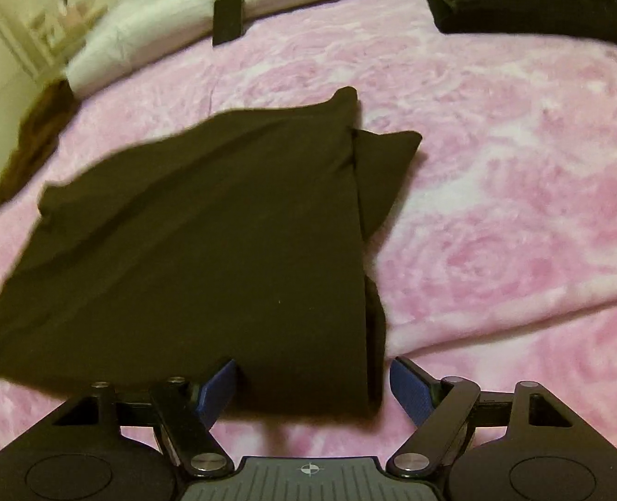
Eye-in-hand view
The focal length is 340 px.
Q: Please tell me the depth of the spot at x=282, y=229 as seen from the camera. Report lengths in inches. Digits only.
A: 8.9
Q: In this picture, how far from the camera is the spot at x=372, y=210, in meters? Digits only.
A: 0.249
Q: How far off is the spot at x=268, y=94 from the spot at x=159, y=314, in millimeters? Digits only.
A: 351
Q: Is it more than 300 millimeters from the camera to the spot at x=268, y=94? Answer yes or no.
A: yes
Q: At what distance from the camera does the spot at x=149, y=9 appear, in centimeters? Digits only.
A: 67.5
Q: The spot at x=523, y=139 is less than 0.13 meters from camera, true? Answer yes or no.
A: no
